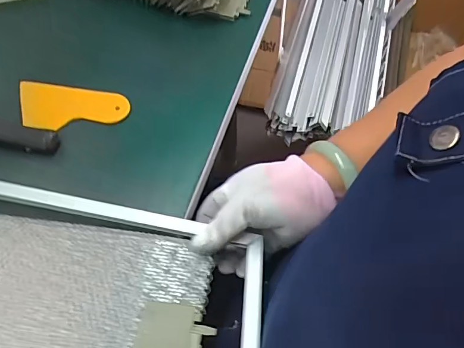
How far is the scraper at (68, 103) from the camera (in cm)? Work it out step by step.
Opposite edges: (19, 102), (129, 115)
True span ≈ 11.3 cm
Span in pixels = √((129 − 19)² + (115 − 102)²) = 111 px
Focal length ≈ 400 px
Distance from the camera = focal length × true span / span in pixels = 400 × 11.3 / 111 = 40.7 cm
